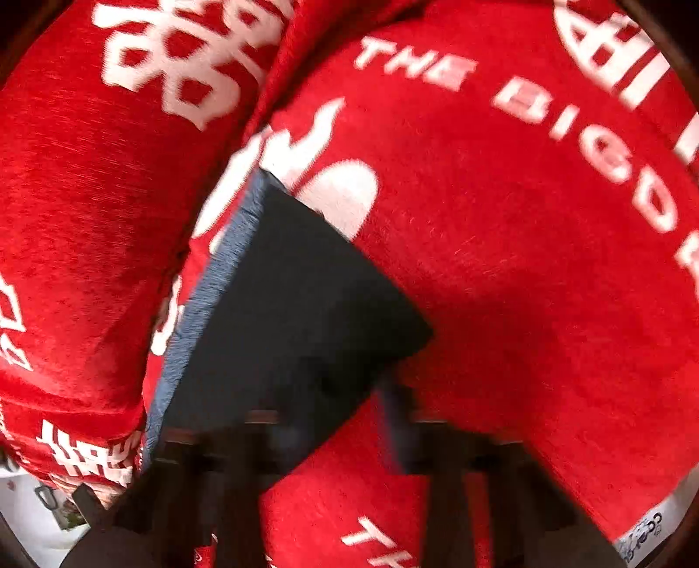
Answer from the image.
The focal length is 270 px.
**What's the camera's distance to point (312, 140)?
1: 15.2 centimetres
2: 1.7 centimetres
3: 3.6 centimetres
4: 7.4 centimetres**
1

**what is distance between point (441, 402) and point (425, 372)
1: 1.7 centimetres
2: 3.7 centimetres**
1

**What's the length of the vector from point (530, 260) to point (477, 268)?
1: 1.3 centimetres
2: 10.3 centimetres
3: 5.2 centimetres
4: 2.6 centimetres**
4

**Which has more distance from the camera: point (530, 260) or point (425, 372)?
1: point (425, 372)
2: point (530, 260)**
1

